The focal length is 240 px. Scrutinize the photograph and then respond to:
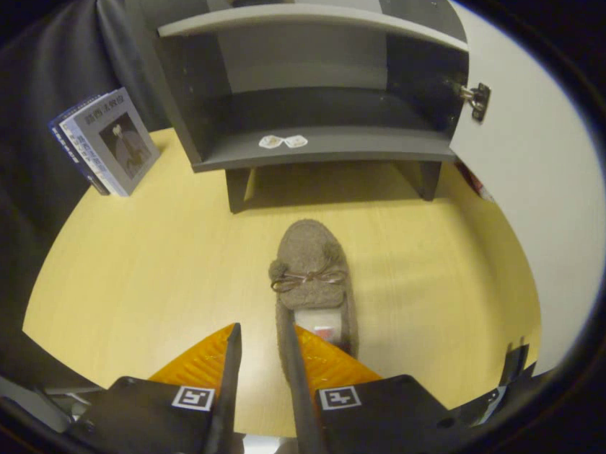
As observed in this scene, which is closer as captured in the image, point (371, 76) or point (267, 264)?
point (267, 264)

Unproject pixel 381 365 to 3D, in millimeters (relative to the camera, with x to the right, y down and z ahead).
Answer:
(95, 173, 211)

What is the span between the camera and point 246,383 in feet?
0.669

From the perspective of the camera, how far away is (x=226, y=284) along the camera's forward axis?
0.276m

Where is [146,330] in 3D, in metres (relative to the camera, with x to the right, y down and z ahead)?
(-0.196, 0.153, 0.227)

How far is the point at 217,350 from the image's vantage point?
0.101 metres

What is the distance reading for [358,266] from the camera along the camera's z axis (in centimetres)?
29.2

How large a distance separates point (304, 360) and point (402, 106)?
471mm

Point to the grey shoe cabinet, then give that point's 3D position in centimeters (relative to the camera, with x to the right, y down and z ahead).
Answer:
(321, 148), at (2.3, -10.3, 25.6)

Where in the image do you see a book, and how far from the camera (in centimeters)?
(112, 148), 31.9 centimeters

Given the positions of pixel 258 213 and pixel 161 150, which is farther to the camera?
pixel 161 150

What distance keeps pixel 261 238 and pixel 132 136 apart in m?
0.387

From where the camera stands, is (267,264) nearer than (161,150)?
Yes

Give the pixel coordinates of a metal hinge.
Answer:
[477,99]

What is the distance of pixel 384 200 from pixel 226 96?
0.338 meters

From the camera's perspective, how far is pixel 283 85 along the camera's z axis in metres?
0.434

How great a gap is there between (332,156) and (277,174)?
15.9 cm

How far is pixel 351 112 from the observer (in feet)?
1.080

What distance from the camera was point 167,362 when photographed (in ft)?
0.675

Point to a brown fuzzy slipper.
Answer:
(311,269)

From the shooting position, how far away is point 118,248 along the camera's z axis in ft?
1.010
